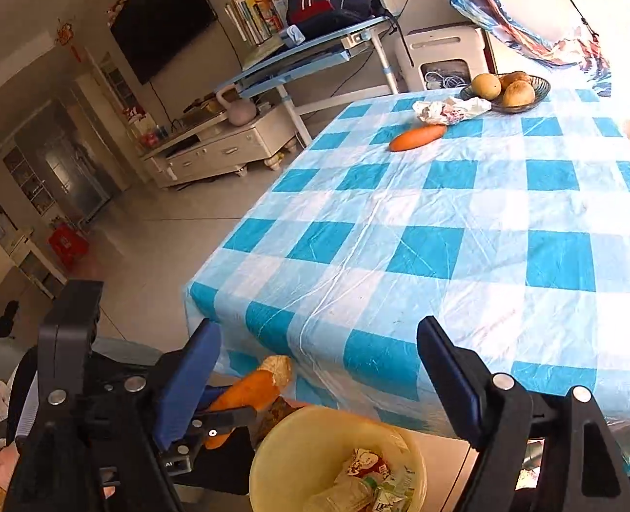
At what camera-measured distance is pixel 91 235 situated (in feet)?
10.372

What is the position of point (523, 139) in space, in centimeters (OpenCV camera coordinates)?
(24.4, -13.4, 26.8)

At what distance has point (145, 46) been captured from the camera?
163.6 centimetres

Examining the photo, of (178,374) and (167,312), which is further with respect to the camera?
(167,312)

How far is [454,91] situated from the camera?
1.399ft

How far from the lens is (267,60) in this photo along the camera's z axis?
37.94 inches

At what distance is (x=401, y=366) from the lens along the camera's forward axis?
0.170 metres

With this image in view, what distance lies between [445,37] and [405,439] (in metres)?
1.191

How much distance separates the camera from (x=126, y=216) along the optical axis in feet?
9.103

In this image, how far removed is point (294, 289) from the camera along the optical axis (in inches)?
10.19

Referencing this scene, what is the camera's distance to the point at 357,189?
334mm

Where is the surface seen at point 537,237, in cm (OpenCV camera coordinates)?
(16.9, -1.2, 18.3)

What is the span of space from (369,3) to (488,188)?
91.9cm

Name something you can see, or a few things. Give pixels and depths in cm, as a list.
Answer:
- cream low cabinet [221, 152]: 170.3 cm
- black flat television [163, 10]: 132.2 cm
- whole orange carrot [417, 138]: 34.4 cm
- crumpled white wrapper [451, 109]: 32.0 cm
- blue-and-white checked plastic tablecloth [490, 230]: 21.1 cm
- round pale yellow plastic bin [338, 479]: 42.9 cm

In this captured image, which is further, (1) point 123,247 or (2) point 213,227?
(1) point 123,247

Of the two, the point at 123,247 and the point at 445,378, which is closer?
the point at 445,378

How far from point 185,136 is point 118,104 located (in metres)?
1.850

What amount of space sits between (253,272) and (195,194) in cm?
198.5
